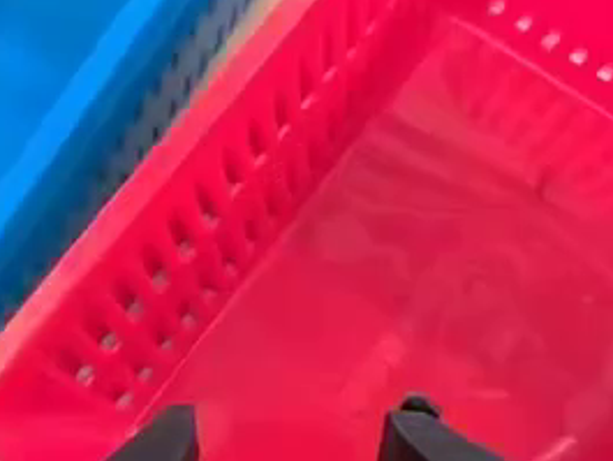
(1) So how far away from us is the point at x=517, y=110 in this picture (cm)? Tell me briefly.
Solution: The point at x=517, y=110 appears at a camera distance of 34.4 centimeters.
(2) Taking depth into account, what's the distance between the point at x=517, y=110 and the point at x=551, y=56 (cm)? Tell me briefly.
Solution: The estimated distance from the point at x=551, y=56 to the point at x=517, y=110 is 2.7 centimeters.
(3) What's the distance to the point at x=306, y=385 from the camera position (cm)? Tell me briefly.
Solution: The estimated depth of the point at x=306, y=385 from the camera is 29.7 centimeters.
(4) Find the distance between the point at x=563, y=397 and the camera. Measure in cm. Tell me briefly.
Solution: The depth of the point at x=563, y=397 is 30.4 centimeters.
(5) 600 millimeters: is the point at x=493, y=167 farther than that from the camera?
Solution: no
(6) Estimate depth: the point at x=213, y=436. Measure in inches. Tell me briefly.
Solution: Along the camera's viewing axis, the point at x=213, y=436 is 11.2 inches out.
